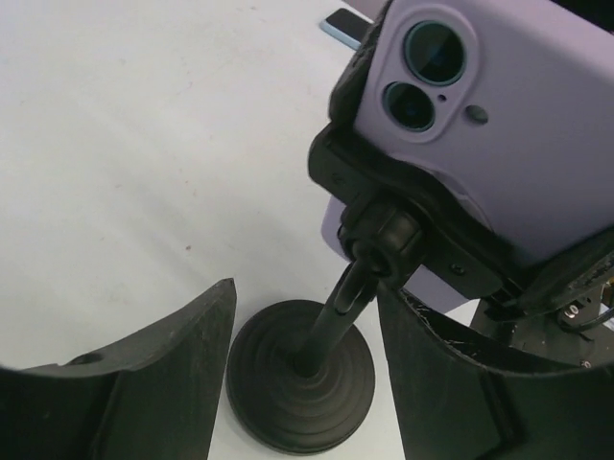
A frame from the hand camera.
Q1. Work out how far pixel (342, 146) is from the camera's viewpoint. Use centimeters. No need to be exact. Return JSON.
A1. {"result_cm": 12}

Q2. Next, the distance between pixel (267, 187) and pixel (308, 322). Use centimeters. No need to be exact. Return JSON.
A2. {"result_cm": 15}

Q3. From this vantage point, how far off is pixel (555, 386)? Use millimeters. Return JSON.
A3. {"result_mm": 43}

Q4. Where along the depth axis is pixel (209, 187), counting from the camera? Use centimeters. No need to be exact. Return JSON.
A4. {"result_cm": 36}

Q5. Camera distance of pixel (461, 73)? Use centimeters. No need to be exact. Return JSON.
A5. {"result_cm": 9}

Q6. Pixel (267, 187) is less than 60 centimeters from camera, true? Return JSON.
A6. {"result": true}

